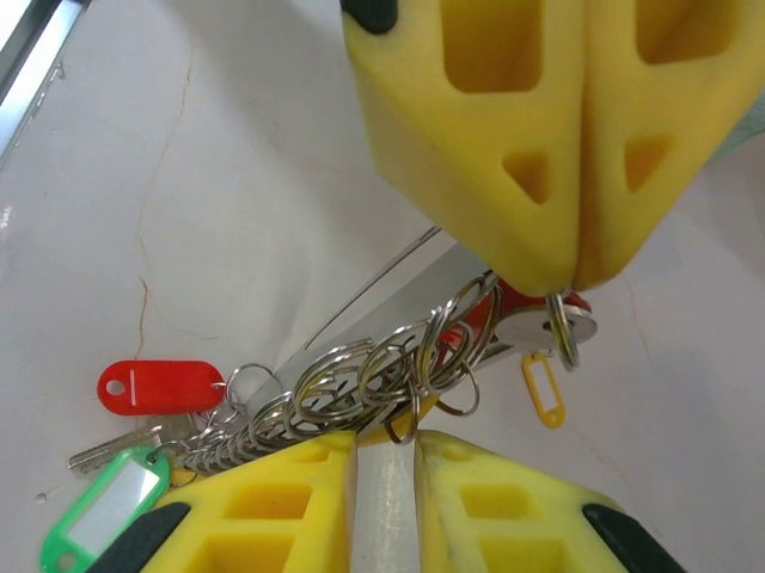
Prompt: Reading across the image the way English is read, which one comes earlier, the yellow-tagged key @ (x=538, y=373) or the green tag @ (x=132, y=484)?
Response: the green tag

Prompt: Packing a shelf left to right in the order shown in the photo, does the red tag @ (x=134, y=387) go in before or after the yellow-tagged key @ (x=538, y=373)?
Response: before

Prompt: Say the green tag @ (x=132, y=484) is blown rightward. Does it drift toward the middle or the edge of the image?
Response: the middle

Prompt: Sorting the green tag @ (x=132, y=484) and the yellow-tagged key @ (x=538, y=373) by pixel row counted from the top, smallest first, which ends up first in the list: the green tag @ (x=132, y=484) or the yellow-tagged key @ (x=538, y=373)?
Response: the yellow-tagged key

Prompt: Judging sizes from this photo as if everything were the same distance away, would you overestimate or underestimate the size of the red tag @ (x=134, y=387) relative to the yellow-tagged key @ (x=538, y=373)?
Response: overestimate

